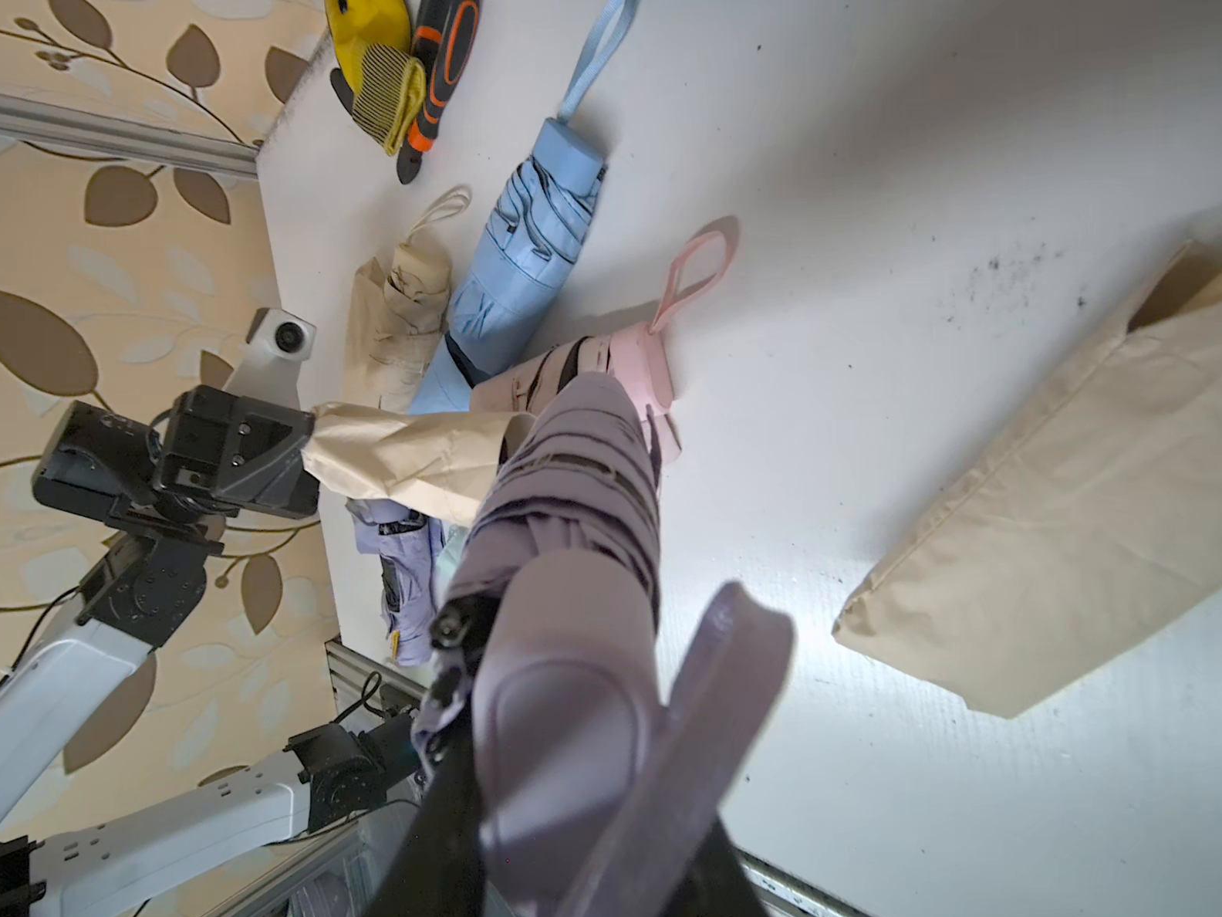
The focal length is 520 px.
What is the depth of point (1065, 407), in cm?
17.1
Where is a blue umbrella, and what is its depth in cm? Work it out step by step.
Location: (528, 252)
Endpoints: (500, 195), (585, 235)
Size in pixels = √((585 − 500)² + (235 − 195)²) = 94 px
Real size ≈ 6.6 cm
Depth = focal length × real size / size in pixels = 520 × 6.6 / 94 = 36.5 cm
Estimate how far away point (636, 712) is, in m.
0.070
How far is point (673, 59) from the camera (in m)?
0.287
